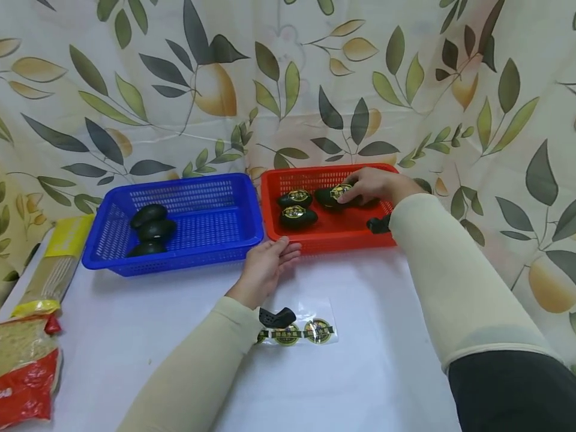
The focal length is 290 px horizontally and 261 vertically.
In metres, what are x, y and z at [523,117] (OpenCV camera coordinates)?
(0.384, -0.178, 0.488)

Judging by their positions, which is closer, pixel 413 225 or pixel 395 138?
pixel 413 225

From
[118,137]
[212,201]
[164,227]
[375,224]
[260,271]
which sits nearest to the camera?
[260,271]

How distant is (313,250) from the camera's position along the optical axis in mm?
678

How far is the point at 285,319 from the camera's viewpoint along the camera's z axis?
432 mm

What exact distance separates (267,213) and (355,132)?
303 millimetres

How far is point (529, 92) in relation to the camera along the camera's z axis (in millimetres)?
471

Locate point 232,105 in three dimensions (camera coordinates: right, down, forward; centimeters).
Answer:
(-11.7, -25.9, 60.0)

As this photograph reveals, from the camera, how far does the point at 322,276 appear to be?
24.63 inches

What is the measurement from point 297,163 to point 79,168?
507mm

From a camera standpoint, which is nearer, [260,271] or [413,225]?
[413,225]

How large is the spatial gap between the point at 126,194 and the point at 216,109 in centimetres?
32.8

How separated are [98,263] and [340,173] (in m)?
0.592

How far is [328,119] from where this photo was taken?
2.134 feet

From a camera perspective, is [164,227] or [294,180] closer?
[164,227]

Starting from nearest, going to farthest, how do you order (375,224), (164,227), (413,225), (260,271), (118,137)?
(413,225), (260,271), (375,224), (118,137), (164,227)

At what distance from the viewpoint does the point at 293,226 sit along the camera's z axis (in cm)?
71.1

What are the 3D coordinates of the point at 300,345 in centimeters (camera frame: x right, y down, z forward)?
(2.3, 25.5, 51.0)

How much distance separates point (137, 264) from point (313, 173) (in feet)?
1.560

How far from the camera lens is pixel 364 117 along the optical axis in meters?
0.663

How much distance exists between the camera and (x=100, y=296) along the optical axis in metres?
0.576

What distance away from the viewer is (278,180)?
2.449 ft

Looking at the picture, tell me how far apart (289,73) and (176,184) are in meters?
0.395
